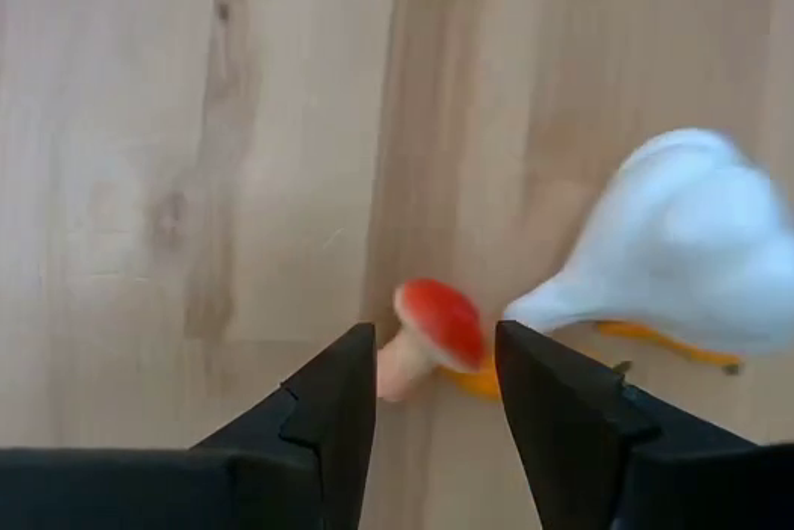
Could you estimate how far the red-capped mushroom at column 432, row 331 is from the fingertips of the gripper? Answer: 0.5 inches
